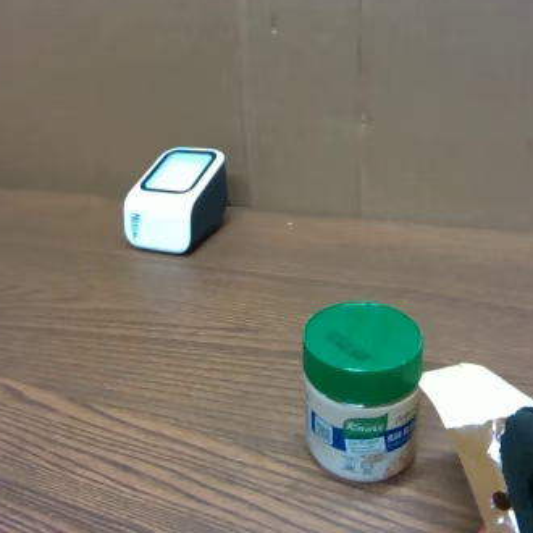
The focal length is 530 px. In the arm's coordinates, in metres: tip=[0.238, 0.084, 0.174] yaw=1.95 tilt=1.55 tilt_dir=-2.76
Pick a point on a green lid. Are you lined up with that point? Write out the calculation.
Green lid: pixel (364, 341)
Where the gripper would land if lowered straight down: below the picture
Error right in the picture ~ 0.051 m
Error up in the picture ~ 0.161 m
Picture right, in the arm's axes = (cos(yaw), sin(yaw)) = (cos(1.95), sin(1.95)) = (-0.370, 0.929)
Picture up, in the arm's axes = (-sin(yaw), cos(yaw)) = (-0.929, -0.370)
Move = error right * picture right + error up * picture up = 0.051 * (-0.370, 0.929) + 0.161 * (-0.929, -0.370) = (-0.168, -0.012) m
Goal = tip + move = (0.238, 0.084) + (-0.168, -0.012) = (0.070, 0.072) m
Length of the move = sqrt((-0.168)**2 + (-0.012)**2) = 0.168 m
Lined up (within 0.02 m)? 0.168 >= 0.02, so no
